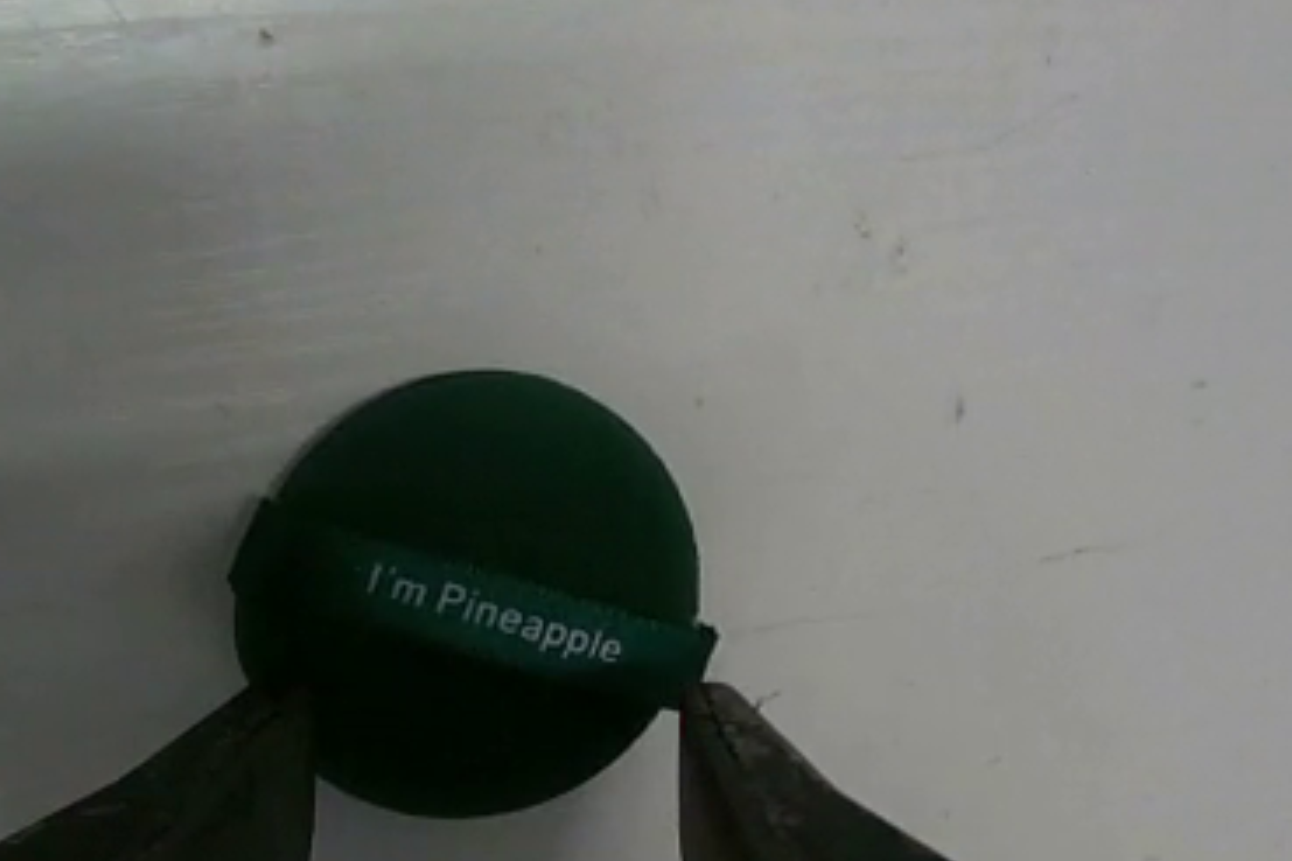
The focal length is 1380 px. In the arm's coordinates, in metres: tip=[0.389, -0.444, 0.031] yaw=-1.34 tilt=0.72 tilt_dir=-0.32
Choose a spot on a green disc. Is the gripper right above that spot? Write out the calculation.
Green disc: at (470, 568)
Going straight down, the gripper lands at: (477, 696)
Gap right in the picture ≈ 0.000 m
Gap up in the picture ≈ 0.016 m
Picture right, in the arm's axes = (cos(yaw), sin(yaw)) = (cos(-1.34), sin(-1.34)) = (0.229, -0.973)
Picture up, in the arm's axes = (-sin(yaw), cos(yaw)) = (0.973, 0.229)
Move = gap right * picture right + gap up * picture up = 0.000 * (0.229, -0.973) + 0.016 * (0.973, 0.229) = (0.016, 0.004) m
Target = tip + move = (0.389, -0.444) + (0.016, 0.004) = (0.405, -0.440) m
Length of the move = sqrt(0.016^2 + 0.004^2) = 0.016 m
Lined up (within 0.02 m)? 0.016 < 0.02, so yes
